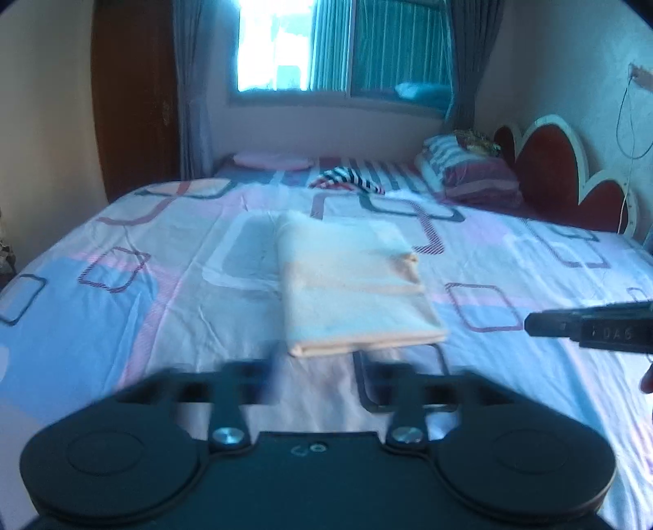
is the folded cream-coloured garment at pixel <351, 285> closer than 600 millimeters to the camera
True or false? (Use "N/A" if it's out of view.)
True
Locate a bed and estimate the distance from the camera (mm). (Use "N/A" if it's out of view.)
<123, 310>, 331 millimeters
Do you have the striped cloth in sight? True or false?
True
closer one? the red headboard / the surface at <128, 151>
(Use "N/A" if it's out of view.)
The red headboard
